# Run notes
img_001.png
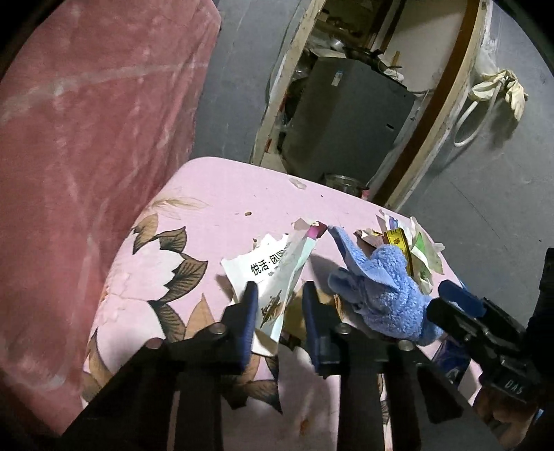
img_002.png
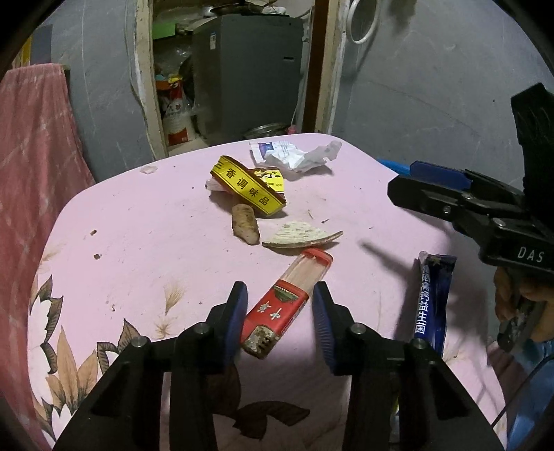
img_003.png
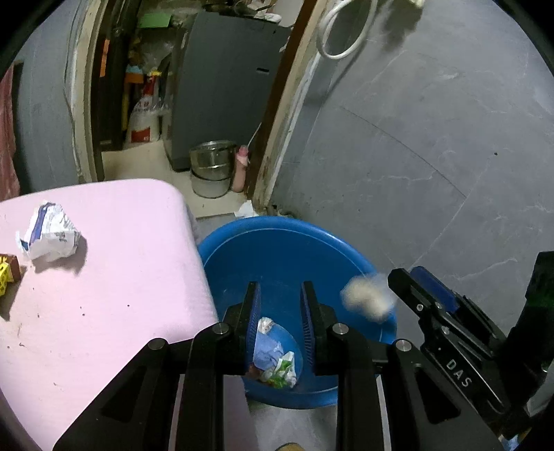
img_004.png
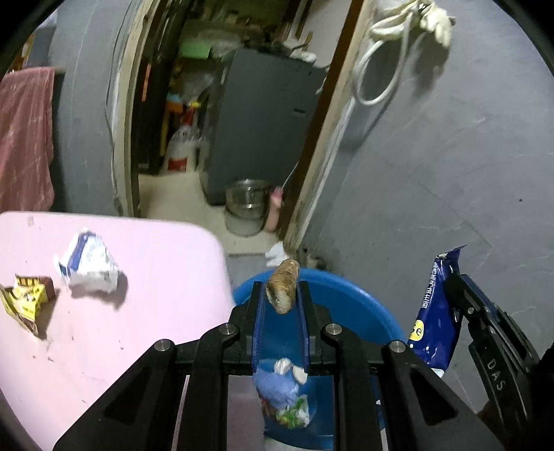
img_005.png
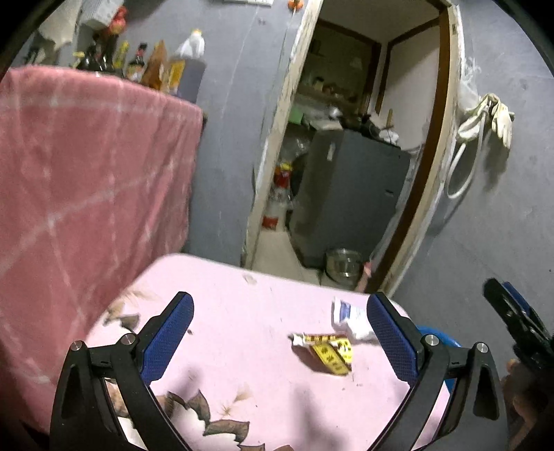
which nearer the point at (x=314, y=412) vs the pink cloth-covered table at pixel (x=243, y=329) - The point at (x=314, y=412).
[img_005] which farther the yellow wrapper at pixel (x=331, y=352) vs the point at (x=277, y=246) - The point at (x=277, y=246).
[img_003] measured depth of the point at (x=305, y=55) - 52.5 centimeters.
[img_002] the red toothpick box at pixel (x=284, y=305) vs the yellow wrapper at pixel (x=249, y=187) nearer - The red toothpick box.
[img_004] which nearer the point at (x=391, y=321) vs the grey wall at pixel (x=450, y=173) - The point at (x=391, y=321).
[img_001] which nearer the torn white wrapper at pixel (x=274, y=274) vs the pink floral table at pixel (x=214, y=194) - The torn white wrapper.
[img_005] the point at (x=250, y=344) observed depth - 21.4 centimeters.
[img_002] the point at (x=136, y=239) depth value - 15.0 centimeters.
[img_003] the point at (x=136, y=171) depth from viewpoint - 95.3 centimeters.
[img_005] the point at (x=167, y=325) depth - 7.6 centimeters.
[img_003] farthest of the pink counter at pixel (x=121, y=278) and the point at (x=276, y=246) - The point at (x=276, y=246).
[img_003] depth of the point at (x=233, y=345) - 7.1 centimeters.
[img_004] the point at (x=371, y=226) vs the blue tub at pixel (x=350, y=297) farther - The point at (x=371, y=226).
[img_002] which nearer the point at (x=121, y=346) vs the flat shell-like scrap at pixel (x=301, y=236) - The point at (x=121, y=346).
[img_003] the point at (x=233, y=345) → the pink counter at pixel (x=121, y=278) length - 10.0 centimeters.
